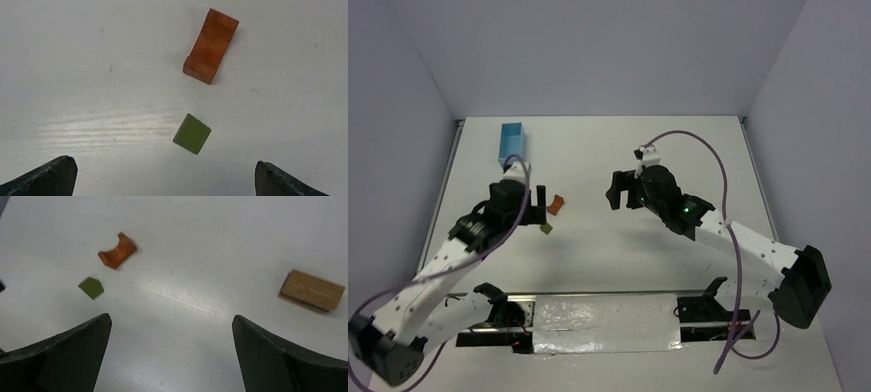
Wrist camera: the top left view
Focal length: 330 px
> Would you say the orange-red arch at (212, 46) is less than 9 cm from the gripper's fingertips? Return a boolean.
false
